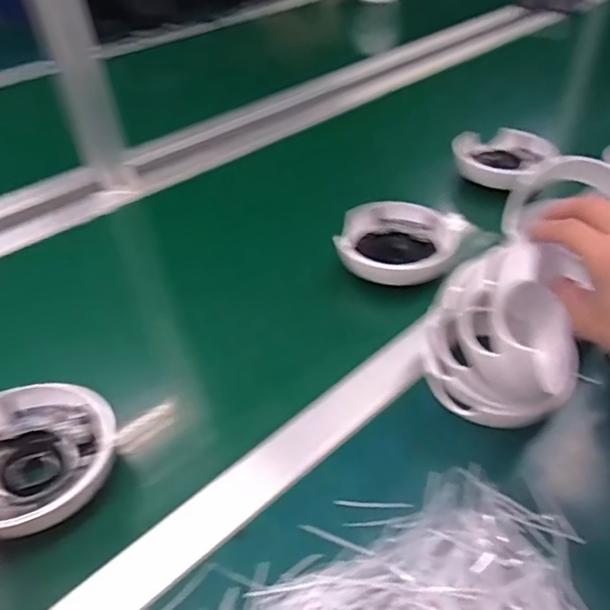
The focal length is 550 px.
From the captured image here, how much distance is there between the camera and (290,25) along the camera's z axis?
5.976 ft

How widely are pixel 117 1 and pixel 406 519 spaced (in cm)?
123.9

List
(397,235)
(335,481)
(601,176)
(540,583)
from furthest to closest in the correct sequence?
(397,235) → (601,176) → (335,481) → (540,583)

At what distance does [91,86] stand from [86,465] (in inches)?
18.35

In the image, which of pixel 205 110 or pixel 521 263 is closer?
pixel 521 263

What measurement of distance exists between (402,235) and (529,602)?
14.67 inches

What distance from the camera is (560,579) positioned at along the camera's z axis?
0.330 m

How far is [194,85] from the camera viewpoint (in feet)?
4.492

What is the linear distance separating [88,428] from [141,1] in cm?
110.1

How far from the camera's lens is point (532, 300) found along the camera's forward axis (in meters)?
0.427

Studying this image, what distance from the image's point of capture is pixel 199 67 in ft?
4.456

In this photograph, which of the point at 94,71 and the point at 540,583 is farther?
the point at 94,71

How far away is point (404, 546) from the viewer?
13.76 inches

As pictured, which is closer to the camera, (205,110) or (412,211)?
(412,211)

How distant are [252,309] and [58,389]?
0.355 metres

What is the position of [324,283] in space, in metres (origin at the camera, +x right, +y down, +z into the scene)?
(0.025, -0.026, 0.695)

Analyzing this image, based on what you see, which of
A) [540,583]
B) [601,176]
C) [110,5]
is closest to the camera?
[540,583]

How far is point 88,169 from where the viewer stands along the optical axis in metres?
0.733

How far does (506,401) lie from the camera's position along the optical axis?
38.6 centimetres

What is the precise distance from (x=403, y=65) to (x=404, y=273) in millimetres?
716

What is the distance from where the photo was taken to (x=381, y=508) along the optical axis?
0.374 m

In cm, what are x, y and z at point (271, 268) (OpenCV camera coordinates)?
(-4.3, -4.8, 73.7)

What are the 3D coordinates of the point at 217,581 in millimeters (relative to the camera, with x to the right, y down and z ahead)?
(-55, 176, 343)
